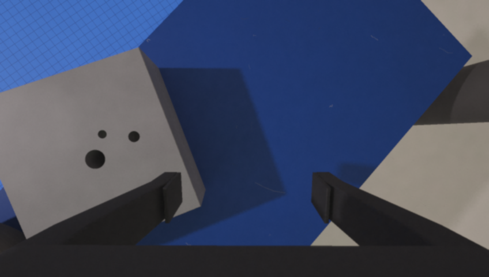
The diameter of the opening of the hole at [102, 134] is 0.7 centimeters.
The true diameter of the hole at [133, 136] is 1.0 centimeters.
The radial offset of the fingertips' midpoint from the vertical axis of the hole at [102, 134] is 12.5 centimeters.
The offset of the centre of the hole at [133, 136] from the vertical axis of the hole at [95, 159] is 3.8 centimeters.
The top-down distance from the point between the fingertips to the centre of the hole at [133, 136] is 9.9 centimeters.
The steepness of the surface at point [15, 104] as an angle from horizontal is 0°.
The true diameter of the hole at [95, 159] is 1.7 centimeters.
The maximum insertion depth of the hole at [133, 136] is 1.5 centimeters.
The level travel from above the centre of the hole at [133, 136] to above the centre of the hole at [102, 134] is 2.6 centimeters.
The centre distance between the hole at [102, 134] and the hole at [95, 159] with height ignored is 2.2 centimeters.
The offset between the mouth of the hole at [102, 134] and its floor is 0.6 centimeters.
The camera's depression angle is 84°.
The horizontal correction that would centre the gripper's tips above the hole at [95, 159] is 12.6 centimeters.
